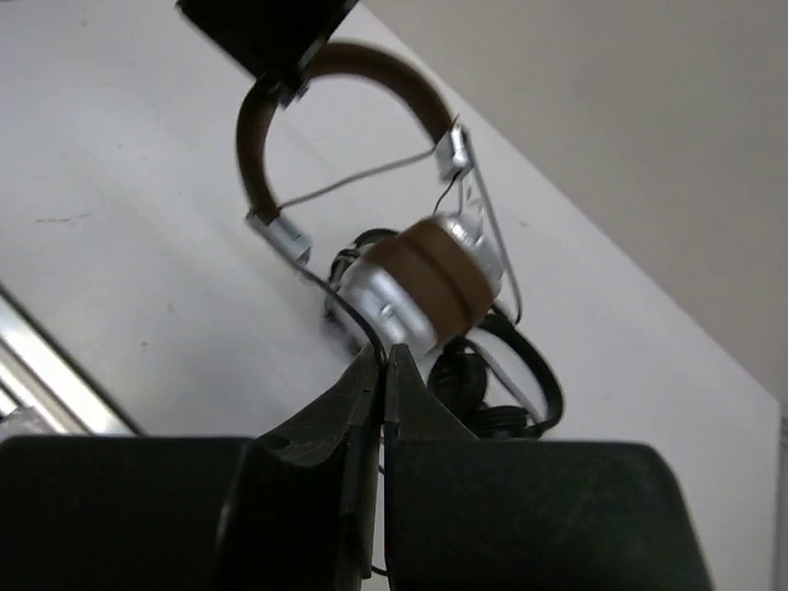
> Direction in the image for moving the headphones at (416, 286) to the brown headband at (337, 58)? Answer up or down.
up
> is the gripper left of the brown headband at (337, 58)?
no
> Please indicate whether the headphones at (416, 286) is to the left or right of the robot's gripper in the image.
right
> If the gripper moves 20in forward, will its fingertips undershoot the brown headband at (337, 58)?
no
